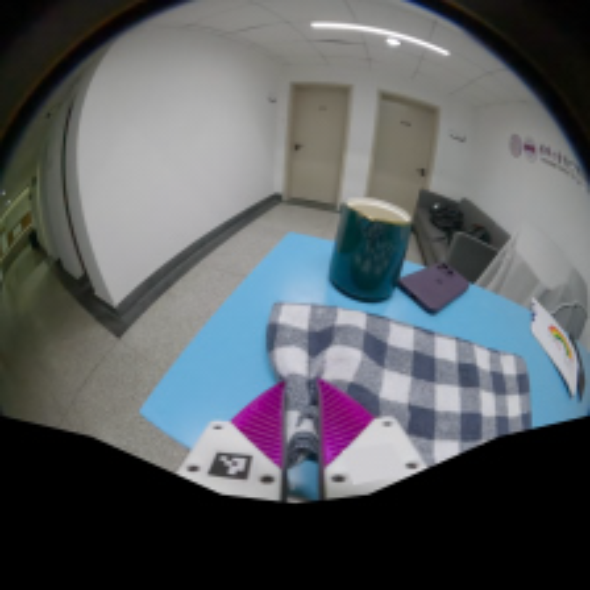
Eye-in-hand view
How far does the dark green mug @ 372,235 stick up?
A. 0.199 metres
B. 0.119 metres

B

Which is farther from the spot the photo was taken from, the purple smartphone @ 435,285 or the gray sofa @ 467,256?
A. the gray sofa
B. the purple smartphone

A

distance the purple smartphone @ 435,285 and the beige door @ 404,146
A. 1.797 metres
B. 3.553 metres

B

